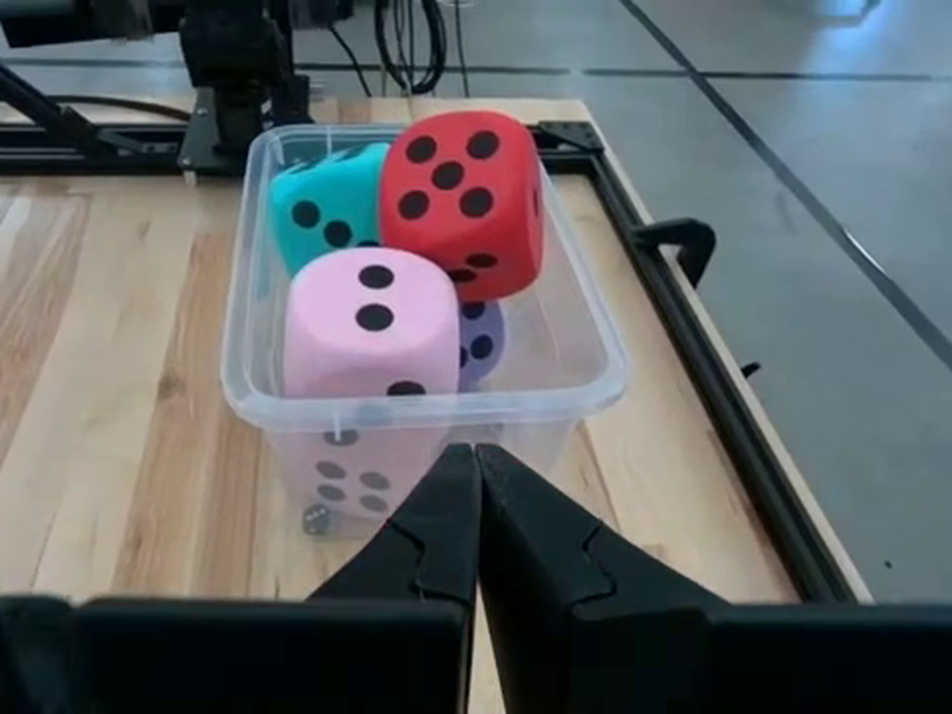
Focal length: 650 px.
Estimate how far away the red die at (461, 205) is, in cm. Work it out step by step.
True size: about 9.7 cm
Edges: (461, 112), (461, 298)
Apparent size = 298 - 112 = 186 px
Depth = focal length * true size / apparent size = 650 * 9.7 / 186 = 33.9 cm
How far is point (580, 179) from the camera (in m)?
0.691
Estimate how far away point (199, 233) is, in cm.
59.4
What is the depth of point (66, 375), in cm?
46.8
